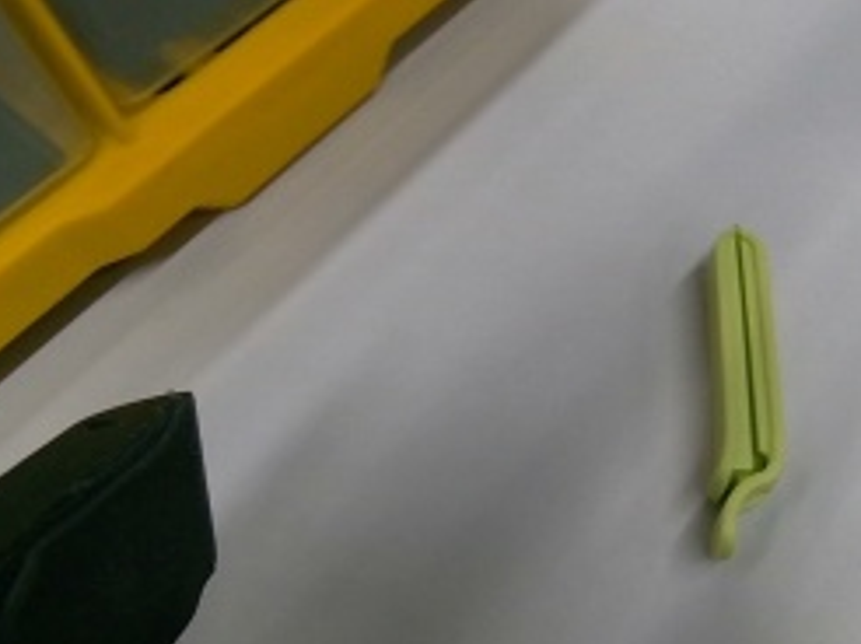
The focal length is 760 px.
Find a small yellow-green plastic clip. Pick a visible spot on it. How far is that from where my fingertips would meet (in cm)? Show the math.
Where the fingertips would meet: pixel (593, 430), depth ≈ 11.2 cm
Small yellow-green plastic clip: pixel (747, 383), depth ≈ 14.1 cm
Ahead = object depth - fingertip depth = 14.1 - 11.2 = 2.9 cm
Right of the fingertips ≈ 3.1 cm
Down from the fingertips ≈ -0.8 cm
Straight-line distance = sqrt(ahead^2 + right^2 + down^2) = sqrt(2.9^2 + 3.1^2 + (-0.8)^2) = 4.3 cm
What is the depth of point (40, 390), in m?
0.164
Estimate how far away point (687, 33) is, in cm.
20.0
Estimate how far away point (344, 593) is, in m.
0.139
